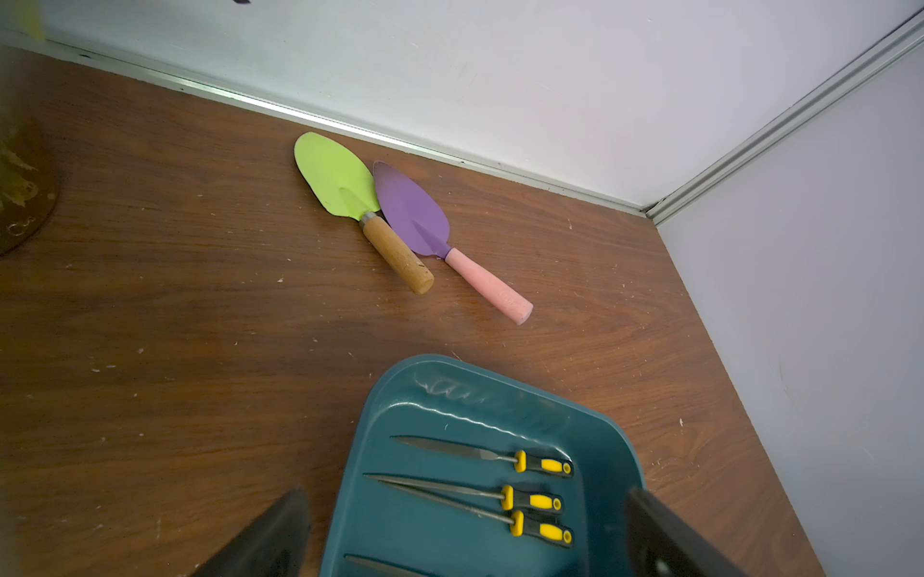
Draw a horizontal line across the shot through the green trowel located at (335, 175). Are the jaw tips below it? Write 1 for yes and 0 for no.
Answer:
1
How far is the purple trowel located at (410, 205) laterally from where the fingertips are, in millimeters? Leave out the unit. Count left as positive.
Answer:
55
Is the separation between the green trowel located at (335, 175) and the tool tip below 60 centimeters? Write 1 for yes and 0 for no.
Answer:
1
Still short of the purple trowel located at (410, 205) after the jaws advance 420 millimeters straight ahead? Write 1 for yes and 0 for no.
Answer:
0
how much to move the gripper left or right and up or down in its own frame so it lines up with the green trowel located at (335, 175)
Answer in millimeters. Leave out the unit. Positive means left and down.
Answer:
(124, -57)
